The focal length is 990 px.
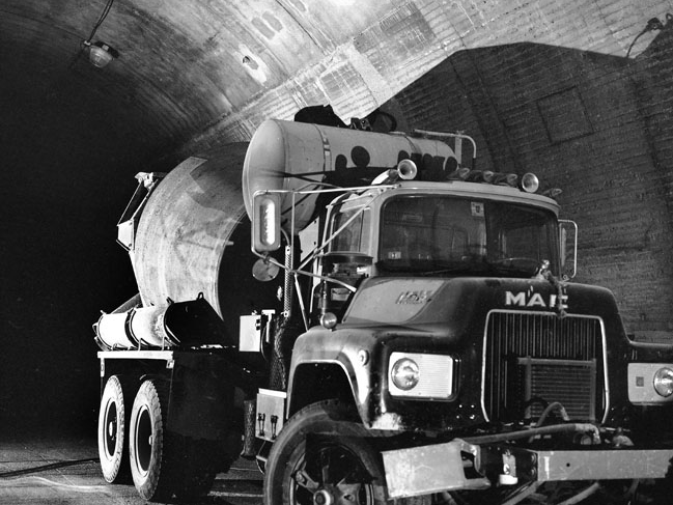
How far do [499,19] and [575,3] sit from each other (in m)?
0.98

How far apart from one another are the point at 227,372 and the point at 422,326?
10.8ft

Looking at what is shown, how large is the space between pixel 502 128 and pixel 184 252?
3.62 m

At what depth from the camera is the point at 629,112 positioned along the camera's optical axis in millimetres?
9038

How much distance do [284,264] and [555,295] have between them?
2444 mm

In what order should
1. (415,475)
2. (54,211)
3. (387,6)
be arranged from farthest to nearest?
(54,211) → (387,6) → (415,475)

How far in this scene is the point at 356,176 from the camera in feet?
26.7

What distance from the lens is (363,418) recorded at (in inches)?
236

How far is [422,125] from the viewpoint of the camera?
11866mm

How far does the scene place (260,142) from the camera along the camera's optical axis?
27.4 ft

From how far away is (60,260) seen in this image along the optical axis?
24.1 m

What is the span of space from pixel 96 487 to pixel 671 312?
6096 mm

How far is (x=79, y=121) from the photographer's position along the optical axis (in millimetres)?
19790

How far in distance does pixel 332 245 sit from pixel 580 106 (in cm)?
332

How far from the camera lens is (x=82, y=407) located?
20.9 metres

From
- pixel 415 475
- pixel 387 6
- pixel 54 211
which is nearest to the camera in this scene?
pixel 415 475

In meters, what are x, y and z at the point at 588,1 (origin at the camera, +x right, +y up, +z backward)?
(2.19, 2.18, -8.79)

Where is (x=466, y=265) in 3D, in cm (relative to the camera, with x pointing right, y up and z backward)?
(91, -10, -705)

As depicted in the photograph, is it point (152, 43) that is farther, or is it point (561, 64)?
point (152, 43)

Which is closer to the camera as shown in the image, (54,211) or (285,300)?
(285,300)

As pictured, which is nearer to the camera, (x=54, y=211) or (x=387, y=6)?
(x=387, y=6)

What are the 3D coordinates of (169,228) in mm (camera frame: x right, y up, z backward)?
(-1796, 257, -10603)

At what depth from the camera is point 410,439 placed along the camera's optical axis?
19.8ft
